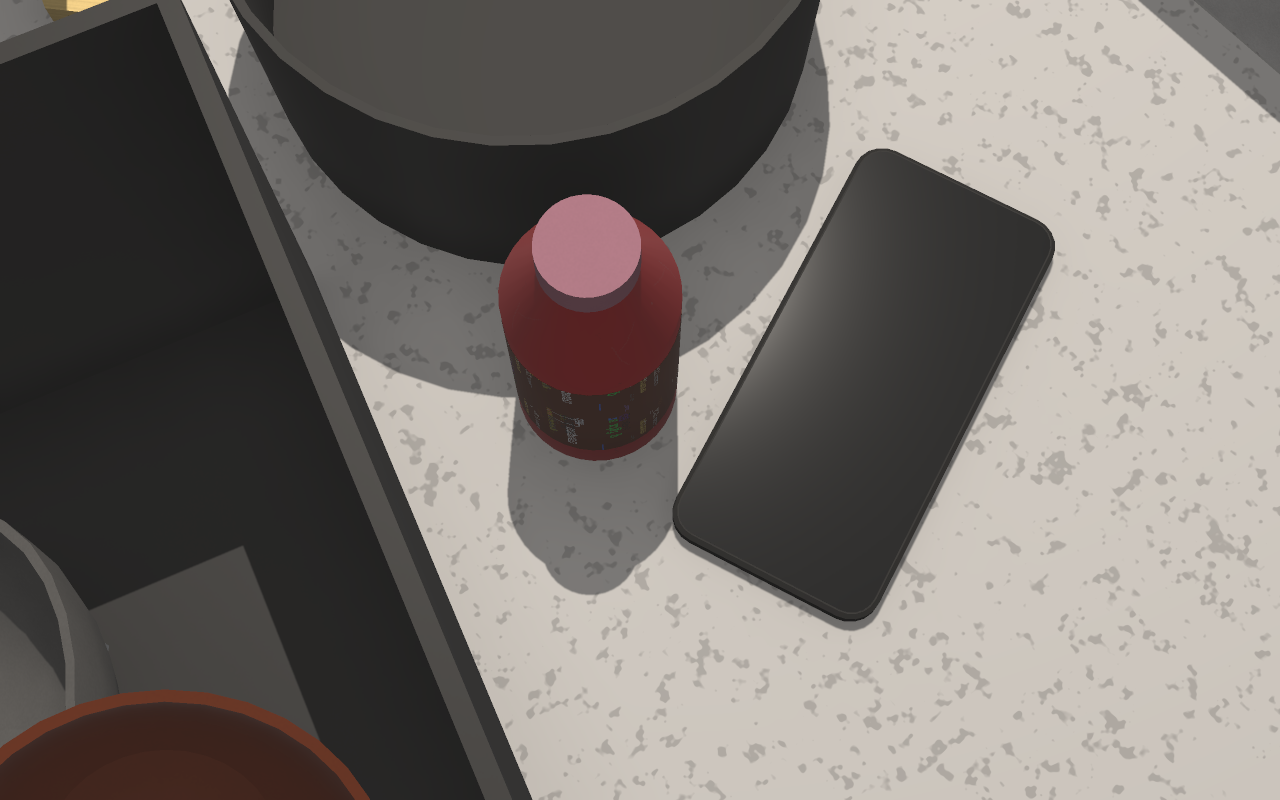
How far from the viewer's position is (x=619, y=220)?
56.1 cm

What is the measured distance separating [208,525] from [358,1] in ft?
0.638

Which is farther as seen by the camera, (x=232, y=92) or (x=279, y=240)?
(x=232, y=92)

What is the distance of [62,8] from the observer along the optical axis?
2.332 ft

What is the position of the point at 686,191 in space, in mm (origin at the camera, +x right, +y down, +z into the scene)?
(15, -69, 674)

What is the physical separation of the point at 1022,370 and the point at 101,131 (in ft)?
1.048

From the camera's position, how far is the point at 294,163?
0.714 meters

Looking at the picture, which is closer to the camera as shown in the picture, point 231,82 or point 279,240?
point 279,240

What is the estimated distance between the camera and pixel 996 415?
68.9 centimetres

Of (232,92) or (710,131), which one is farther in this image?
(232,92)

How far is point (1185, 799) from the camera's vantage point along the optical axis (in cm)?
65.6

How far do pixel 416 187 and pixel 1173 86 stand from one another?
0.897ft

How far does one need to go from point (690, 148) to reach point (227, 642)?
220 millimetres

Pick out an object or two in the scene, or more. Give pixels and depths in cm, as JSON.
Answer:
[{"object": "phone", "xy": [864, 384], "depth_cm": 68.4}]

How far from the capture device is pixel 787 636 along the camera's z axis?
670 millimetres

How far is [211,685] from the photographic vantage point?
663 millimetres

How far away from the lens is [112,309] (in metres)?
0.646

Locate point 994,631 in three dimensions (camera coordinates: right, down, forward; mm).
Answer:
(116, 76, 670)
